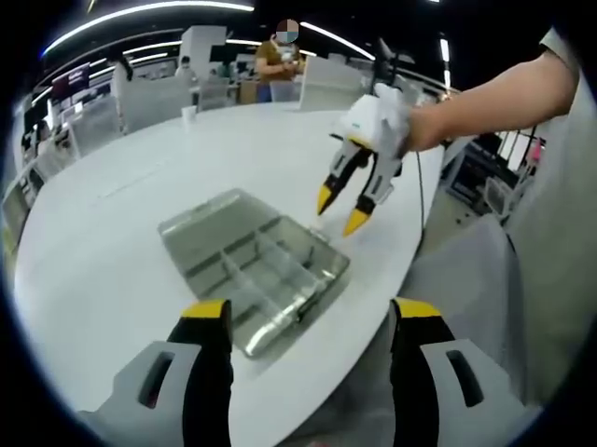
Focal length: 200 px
Question: Out of point [345, 316] and point [334, 74], which one is the farther away?
A: point [345, 316]
B: point [334, 74]
Answer: B

Question: Please give distance of point [345, 316] from point [378, 318].
A: 2.2 centimetres
B: 4.6 centimetres
Answer: B

Question: how about point [378, 318], is it farther than 10 centimetres from the camera
A: Yes
B: No
Answer: A

Question: Out of point [455, 122] and point [477, 203], which one is the farther away?
A: point [455, 122]
B: point [477, 203]
Answer: B

Question: Work out how far point [446, 178] is from point [334, 74].
A: 66.2 centimetres
B: 104.4 centimetres
C: 259.7 centimetres
D: 164.7 centimetres
Answer: C

